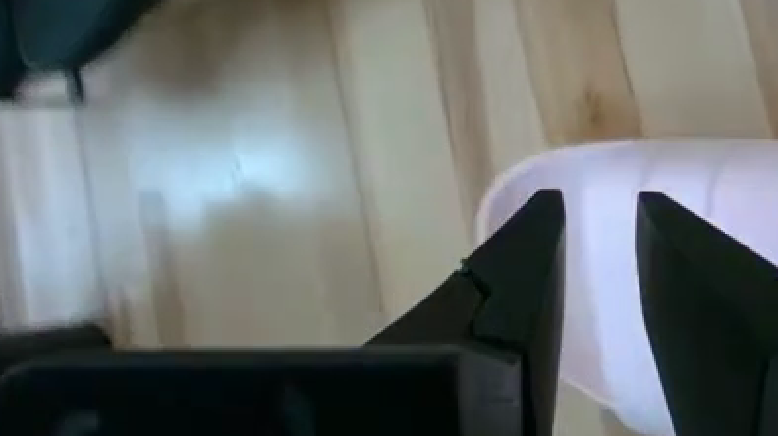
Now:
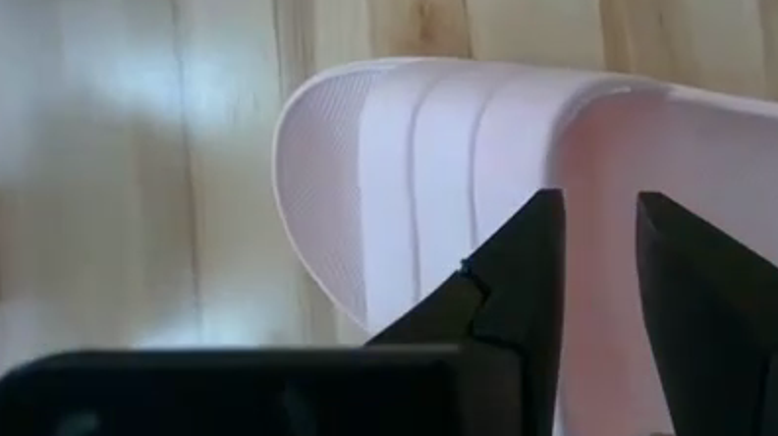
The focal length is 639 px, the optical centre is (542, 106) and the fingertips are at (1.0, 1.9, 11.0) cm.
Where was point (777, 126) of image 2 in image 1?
out of view
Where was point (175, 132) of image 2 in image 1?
[358, 231]
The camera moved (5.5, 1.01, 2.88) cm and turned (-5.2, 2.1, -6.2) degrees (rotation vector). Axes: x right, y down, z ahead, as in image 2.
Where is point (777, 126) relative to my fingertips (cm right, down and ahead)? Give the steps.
In image 1: out of view, so can't triangulate
Estimated depth ≈ 17.0 cm
Right of the camera = (x - centre x) × depth / focal length = (777 - 542) × 17.0 / 639 = 6.3 cm
Down from the camera = (y - centre y) × depth / focal length = (126 - 106) × 17.0 / 639 = 0.5 cm
Offset = (right, down, depth) - fingertips = (6.3, 0.5, 17.0) - (1.0, 1.9, 11.0) = (5.3, -1.4, 6.0) cm
Is that point where the fingertips would close? no
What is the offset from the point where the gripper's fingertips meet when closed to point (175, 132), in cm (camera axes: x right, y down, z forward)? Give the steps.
In image 1: (358, 231)
Lens distortion: small
With the camera's turn undone = (358, 231) rotated by (5.2, -2.1, 6.2) degrees = (325, 151)
Parallax in x = 325 - 175 = 150 px
Pixels from centre = 325 - 542 = -217 px
Depth = (focal length × move right - pixels from centre × move ahead) / parallax = (639 × 5.5 - (-217) × 2.88) / 150 = (3514.5 - (-624.96)) / 150 = 4139.46 / 150 = 27.6 cm
Right of the camera ≈ -16.0 cm
Down from the camera ≈ 1.1 cm
Offset = (right, down, depth) - fingertips = (-16.0, 1.1, 27.6) - (1.0, 1.9, 11.0) = (-17.0, -0.8, 16.6) cm
Is that point where the fingertips would close? no
